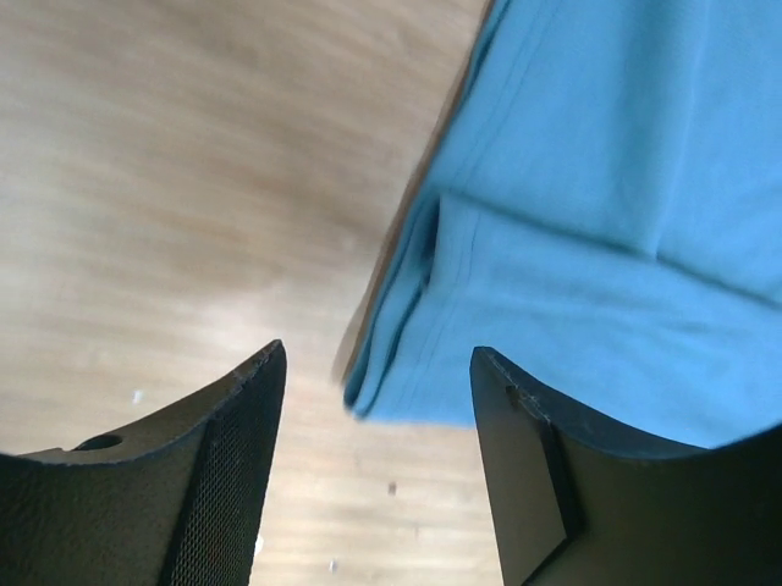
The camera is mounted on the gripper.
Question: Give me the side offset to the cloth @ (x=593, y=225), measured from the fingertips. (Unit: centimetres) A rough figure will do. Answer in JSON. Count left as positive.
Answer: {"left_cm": -9}

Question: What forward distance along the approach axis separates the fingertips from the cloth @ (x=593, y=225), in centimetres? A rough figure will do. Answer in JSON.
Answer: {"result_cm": 7}

